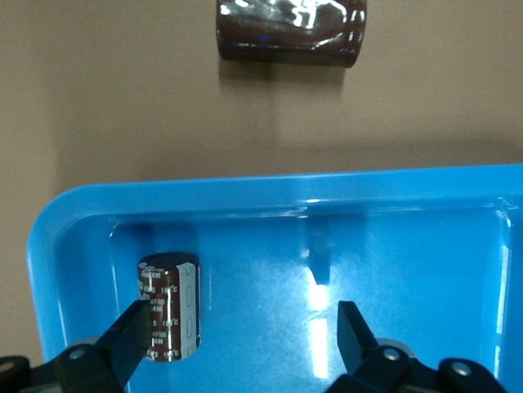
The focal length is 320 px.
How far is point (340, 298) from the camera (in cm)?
17.5
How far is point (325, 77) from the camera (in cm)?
15.9
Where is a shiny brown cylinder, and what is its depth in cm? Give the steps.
Location: (289, 29)
Opposite edges: (216, 33), (364, 33)
Apparent size = 364 - 216 = 148 px
Actual size: about 6.2 cm
Distance = focal length * actual size / apparent size = 320 * 6.2 / 148 = 13.4 cm
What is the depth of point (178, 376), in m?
0.18
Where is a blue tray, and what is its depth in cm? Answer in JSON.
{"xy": [409, 246], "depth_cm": 17.0}
